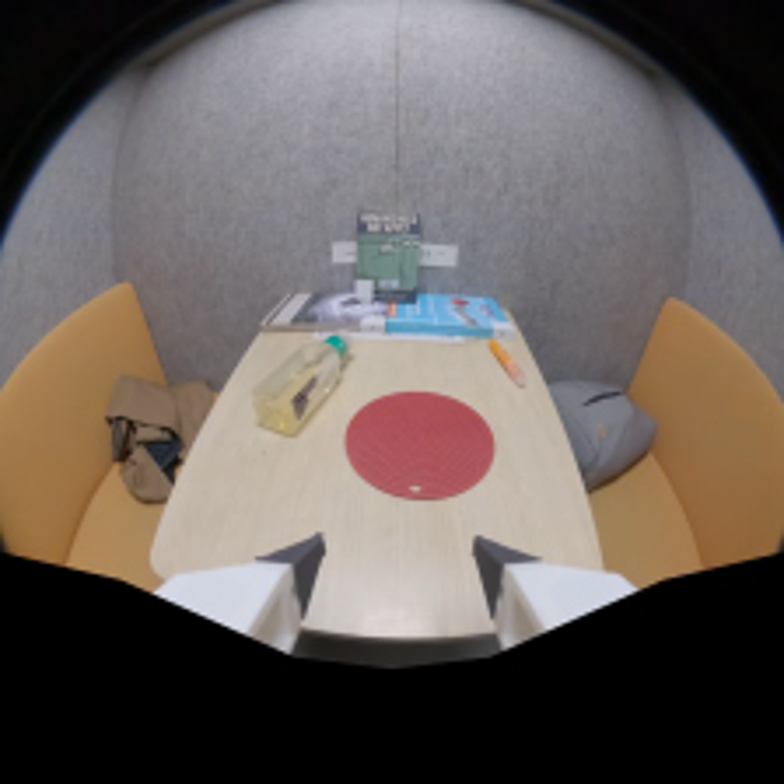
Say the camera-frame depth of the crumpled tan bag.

59.7 centimetres

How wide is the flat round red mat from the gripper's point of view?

16.6 centimetres

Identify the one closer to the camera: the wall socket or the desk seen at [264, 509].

The desk

